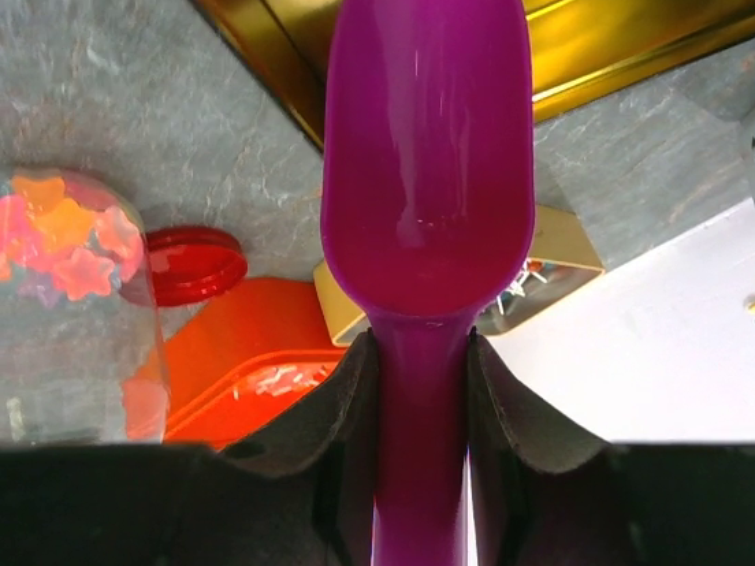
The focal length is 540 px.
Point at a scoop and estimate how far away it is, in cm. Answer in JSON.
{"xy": [428, 197], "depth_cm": 11.3}
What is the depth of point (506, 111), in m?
0.113
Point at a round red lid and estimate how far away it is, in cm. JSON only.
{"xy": [194, 261], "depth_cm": 28.0}
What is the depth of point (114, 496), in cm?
3.2
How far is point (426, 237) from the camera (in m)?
0.114
